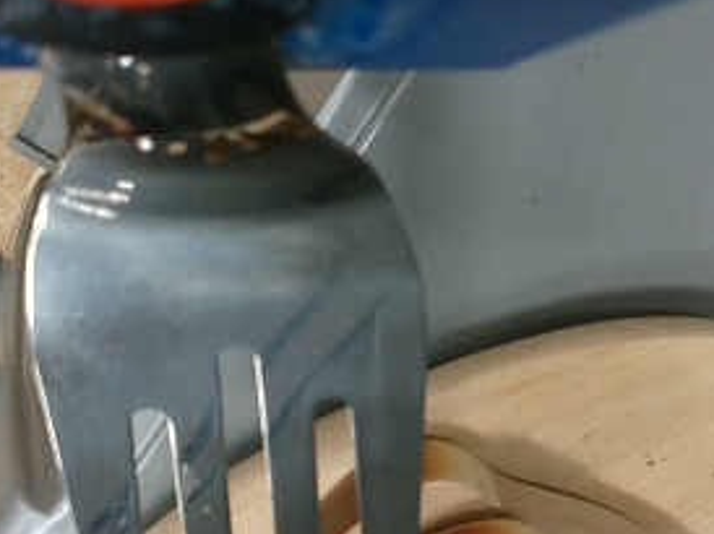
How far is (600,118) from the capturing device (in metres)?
0.163

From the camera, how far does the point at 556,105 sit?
0.160 metres

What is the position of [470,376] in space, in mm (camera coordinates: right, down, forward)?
(24, 23, 169)

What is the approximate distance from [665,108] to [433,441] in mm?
84

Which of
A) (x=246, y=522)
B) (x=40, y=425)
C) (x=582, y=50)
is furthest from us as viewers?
(x=40, y=425)

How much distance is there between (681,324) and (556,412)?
3.3 centimetres

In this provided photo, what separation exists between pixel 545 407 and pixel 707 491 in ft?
0.168

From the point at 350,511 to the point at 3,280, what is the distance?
17.9 centimetres

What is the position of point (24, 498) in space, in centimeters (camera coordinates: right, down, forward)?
(-7.9, 5.5, 19.3)

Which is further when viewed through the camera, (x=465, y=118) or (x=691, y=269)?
(x=691, y=269)

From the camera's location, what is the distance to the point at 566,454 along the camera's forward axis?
0.589 ft

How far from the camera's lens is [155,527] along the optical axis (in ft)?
0.601

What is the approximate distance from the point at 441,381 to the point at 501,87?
0.205 feet

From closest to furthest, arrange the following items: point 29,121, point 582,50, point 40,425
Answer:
point 582,50
point 40,425
point 29,121

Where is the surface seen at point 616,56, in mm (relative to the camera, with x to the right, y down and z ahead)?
(51, -42, 157)

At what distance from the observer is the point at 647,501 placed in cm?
19.0

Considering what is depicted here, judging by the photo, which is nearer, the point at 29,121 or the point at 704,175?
the point at 704,175

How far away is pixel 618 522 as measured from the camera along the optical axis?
17.9 centimetres

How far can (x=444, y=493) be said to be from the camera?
0.160 m

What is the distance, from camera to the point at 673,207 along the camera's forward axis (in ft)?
0.574

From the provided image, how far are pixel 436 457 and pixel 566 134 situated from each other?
72mm

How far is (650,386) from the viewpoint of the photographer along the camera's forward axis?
17.3cm

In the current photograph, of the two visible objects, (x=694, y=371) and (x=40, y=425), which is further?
(x=40, y=425)
